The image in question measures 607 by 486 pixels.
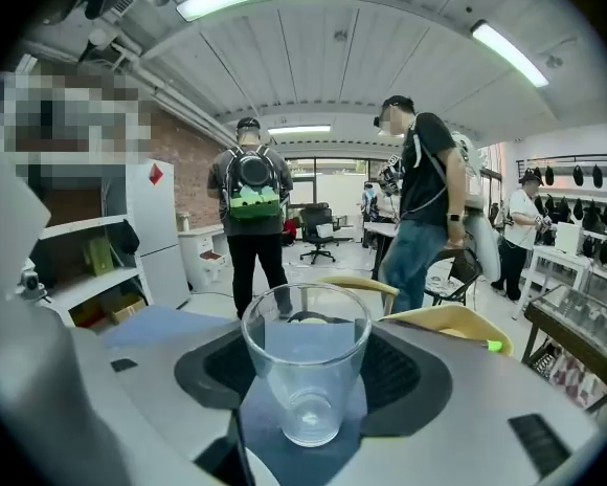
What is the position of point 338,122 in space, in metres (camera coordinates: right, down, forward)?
(0.724, -2.554, 2.814)

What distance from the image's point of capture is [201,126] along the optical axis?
2058 millimetres

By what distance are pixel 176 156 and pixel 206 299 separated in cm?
211.3

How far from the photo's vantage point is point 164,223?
1.26 m

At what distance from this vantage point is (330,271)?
7.942 feet

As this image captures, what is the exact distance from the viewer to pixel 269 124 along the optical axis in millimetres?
2868

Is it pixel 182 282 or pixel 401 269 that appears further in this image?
pixel 182 282

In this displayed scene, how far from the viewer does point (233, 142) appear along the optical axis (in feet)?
9.50

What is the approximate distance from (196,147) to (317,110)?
86.59 inches

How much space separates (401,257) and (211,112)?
367.4 centimetres

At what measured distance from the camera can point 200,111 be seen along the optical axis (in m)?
1.69

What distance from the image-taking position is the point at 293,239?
4140 mm

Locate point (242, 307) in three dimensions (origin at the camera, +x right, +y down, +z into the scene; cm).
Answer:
(-52.6, 55.0, 125.6)

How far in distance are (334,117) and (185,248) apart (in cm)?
347.2

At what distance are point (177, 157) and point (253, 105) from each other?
1.46 meters

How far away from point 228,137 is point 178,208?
1.74 meters

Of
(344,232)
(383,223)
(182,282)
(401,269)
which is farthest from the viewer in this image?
(344,232)

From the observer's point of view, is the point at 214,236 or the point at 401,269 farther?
the point at 214,236

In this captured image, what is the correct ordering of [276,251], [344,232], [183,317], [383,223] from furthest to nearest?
[344,232], [383,223], [276,251], [183,317]

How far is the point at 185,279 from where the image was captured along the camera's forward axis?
154.6 cm

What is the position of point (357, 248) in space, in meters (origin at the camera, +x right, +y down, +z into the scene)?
(1.306, 0.141, 3.706)

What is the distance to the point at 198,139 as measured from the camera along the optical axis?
2240mm

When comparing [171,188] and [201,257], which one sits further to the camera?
[201,257]
